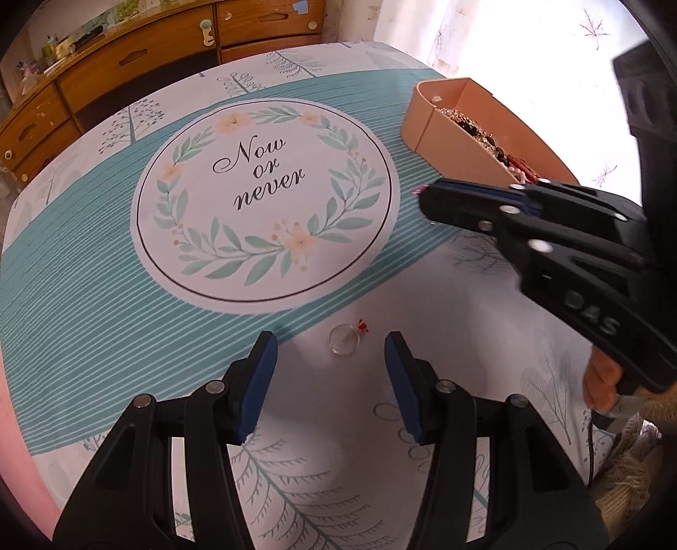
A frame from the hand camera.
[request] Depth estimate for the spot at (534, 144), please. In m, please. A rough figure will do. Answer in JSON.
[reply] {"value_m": 0.19}
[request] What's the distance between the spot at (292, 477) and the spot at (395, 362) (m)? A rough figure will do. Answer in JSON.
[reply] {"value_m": 0.09}
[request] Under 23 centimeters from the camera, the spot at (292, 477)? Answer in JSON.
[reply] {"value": true}
